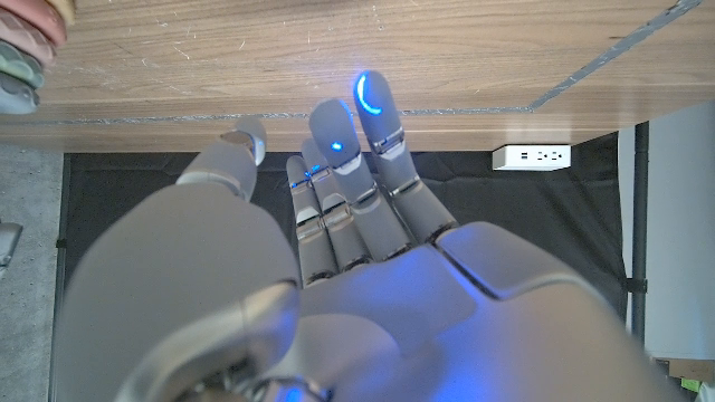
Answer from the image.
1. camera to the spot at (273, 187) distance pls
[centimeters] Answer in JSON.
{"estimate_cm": 69.4}
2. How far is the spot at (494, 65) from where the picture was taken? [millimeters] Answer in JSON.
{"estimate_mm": 265}
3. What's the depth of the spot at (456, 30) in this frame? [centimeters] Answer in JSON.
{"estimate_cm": 21.7}
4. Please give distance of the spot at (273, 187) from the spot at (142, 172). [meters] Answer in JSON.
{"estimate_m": 0.410}
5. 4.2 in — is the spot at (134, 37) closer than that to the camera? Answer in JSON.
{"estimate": false}
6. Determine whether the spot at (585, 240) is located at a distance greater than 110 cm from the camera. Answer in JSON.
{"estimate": false}
